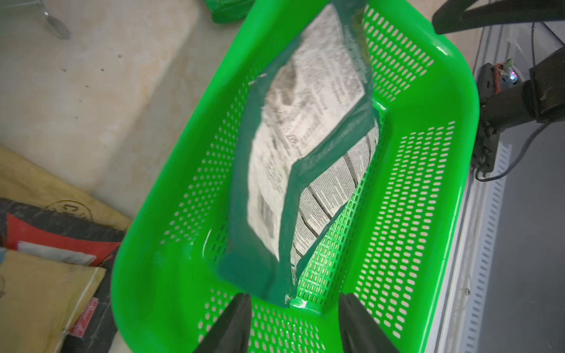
end effector tip to the green basket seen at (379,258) distance: 19.0 centimetres
